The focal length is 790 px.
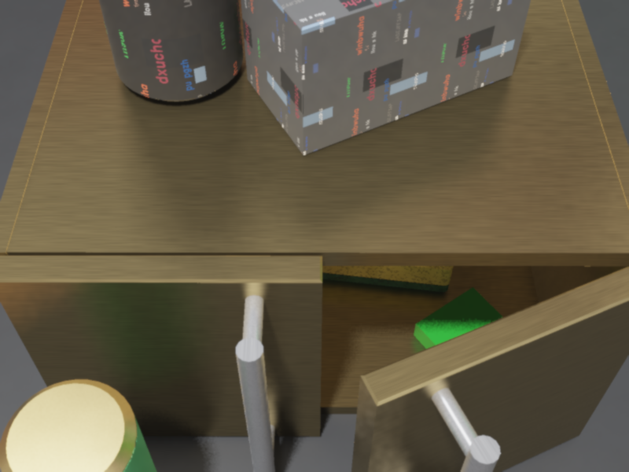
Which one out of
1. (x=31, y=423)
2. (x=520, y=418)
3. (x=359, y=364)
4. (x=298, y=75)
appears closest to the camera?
(x=31, y=423)

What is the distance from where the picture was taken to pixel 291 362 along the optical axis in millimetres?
382

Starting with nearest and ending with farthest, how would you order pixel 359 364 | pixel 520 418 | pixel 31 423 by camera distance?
1. pixel 31 423
2. pixel 520 418
3. pixel 359 364

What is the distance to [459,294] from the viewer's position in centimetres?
50.0

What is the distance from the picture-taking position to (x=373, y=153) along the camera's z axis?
376mm

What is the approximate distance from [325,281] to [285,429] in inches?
4.14

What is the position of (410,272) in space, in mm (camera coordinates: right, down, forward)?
(59, 23, 489)

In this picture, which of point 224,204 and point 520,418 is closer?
point 224,204

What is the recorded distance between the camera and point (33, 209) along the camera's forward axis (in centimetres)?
35.4

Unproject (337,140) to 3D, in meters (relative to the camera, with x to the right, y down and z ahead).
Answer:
(0.011, -0.046, 0.378)

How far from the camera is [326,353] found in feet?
1.55

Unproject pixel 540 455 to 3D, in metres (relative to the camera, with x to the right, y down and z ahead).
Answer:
(0.126, 0.123, 0.444)

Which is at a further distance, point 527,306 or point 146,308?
point 527,306

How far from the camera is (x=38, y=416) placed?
12.34 inches

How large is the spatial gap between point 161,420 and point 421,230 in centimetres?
18.6

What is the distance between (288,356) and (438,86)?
5.87 inches

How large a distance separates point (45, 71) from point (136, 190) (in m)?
0.10

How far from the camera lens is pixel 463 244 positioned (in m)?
0.34

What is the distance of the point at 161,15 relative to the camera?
1.152ft

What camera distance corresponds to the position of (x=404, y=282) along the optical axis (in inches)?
19.65

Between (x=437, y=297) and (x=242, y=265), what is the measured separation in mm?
198

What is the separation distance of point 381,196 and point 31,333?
0.17 metres

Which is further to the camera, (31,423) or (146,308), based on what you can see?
(146,308)
